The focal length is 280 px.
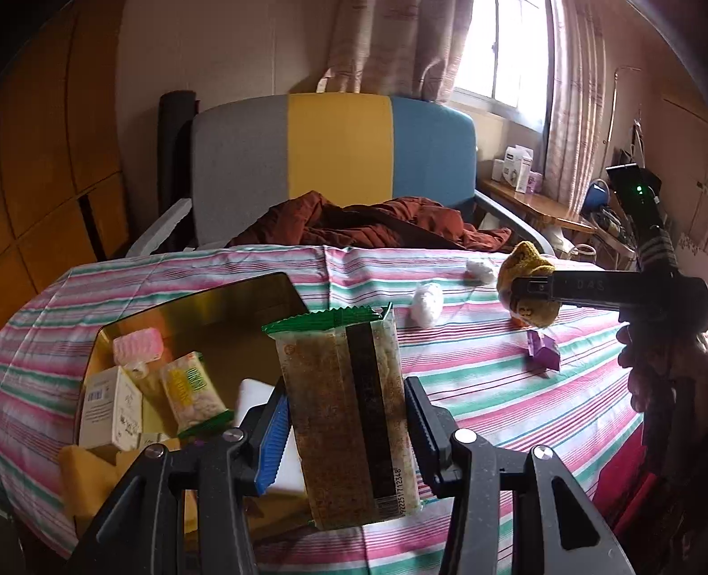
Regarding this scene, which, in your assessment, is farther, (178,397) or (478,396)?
(478,396)

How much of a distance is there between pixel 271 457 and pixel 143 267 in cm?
54.7

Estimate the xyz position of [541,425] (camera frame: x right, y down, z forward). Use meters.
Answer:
(0.207, 0.144, 0.220)

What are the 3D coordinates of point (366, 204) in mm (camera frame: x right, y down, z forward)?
(44, -302, 969)

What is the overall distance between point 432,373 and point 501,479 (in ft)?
0.754

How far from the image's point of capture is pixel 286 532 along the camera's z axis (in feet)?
0.457

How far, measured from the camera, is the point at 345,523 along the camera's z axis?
0.082 m

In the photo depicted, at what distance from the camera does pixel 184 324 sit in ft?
0.987

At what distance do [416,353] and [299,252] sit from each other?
0.917 feet

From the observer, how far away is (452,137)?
3.021ft

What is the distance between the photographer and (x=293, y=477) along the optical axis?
15.6 centimetres

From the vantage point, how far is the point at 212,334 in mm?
307

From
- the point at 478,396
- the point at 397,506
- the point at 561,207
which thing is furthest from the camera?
the point at 561,207

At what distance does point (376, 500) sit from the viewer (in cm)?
8.5

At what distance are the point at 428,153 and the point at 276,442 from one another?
106.0cm

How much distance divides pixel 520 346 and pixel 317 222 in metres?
0.494

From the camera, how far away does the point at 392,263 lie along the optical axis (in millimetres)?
470

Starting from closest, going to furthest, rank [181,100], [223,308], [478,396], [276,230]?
[478,396] → [223,308] → [276,230] → [181,100]

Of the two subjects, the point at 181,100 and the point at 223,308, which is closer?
the point at 223,308

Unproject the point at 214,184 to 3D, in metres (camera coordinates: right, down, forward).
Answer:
(-0.494, -0.380, 0.850)

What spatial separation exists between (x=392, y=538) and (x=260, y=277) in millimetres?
306

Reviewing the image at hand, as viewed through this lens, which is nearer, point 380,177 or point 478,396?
point 478,396

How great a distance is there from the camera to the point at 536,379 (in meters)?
0.276
